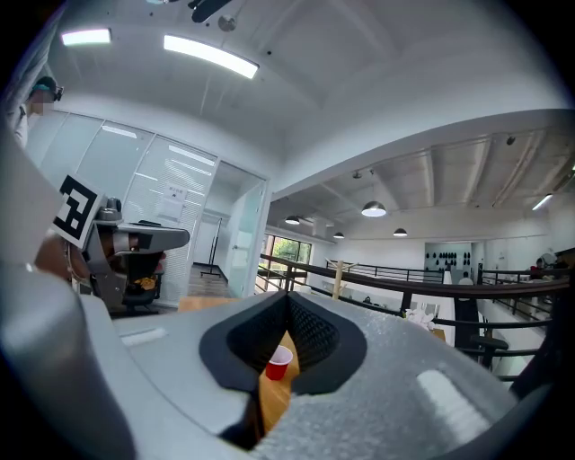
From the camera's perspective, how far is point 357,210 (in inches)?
227.76

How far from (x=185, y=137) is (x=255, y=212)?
5.602 ft

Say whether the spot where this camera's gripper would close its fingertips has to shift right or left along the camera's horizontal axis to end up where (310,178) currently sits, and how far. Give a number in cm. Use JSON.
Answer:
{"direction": "right", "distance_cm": 31.7}

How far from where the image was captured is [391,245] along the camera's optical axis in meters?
5.334

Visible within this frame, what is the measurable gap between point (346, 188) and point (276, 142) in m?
2.919

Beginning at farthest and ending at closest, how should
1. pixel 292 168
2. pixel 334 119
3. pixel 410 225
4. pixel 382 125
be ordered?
pixel 410 225 → pixel 292 168 → pixel 334 119 → pixel 382 125

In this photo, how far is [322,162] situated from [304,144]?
2.490ft

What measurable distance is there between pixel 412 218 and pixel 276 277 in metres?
6.614

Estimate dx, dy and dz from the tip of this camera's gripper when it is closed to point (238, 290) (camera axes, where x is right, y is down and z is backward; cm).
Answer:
(-88.2, 114.4, -210.0)

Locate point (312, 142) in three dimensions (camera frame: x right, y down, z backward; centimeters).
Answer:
(38.0, -128.6, -192.3)

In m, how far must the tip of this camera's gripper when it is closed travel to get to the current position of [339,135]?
1.922

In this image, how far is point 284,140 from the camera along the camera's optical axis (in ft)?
8.808

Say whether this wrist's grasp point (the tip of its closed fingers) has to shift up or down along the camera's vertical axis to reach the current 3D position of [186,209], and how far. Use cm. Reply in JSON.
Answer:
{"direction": "up", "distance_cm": 25.1}

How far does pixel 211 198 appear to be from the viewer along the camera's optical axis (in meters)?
4.181

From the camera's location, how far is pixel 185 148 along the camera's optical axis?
1.577 m

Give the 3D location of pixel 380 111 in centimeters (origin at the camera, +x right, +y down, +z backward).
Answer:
(99.0, -120.4, -102.5)

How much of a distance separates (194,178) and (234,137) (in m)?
1.012

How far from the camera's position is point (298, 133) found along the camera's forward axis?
2302mm

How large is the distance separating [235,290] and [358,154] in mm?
2833

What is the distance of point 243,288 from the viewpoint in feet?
6.850

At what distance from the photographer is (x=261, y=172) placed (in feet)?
7.705

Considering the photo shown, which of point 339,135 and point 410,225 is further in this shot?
point 410,225

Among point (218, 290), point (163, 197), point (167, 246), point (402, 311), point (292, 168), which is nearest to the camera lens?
point (167, 246)

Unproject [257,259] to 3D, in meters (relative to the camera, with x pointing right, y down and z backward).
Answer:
(-0.517, 0.593, -2.210)

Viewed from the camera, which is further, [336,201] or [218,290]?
[336,201]

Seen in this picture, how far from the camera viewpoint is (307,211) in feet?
21.178

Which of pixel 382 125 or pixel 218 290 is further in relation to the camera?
pixel 218 290
